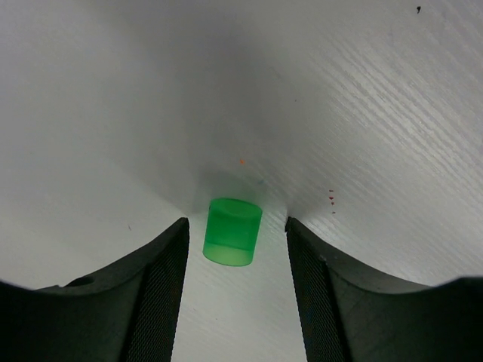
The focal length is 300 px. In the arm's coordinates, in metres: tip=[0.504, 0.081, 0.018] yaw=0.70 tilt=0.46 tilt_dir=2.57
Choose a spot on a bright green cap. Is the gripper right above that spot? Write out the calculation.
Bright green cap: at (232, 231)
Spot straight below the gripper: (236, 223)
Error right in the image: about 0.000 m
Error up in the image: about 0.000 m
Image right, in the arm's axes = (cos(yaw), sin(yaw)) = (cos(0.70), sin(0.70)) = (0.765, 0.644)
Image up, in the arm's axes = (-sin(yaw), cos(yaw)) = (-0.644, 0.765)
Move = error right * image right + error up * image up = 0.000 * (0.765, 0.644) + 0.000 * (-0.644, 0.765) = (0.000, 0.000) m
Goal = tip + move = (0.504, 0.081) + (0.000, 0.000) = (0.504, 0.081) m
Distance to move = sqrt(0.000^2 + 0.000^2) = 0.000 m
Lined up (within 0.02 m)? 0.000 < 0.02, so yes
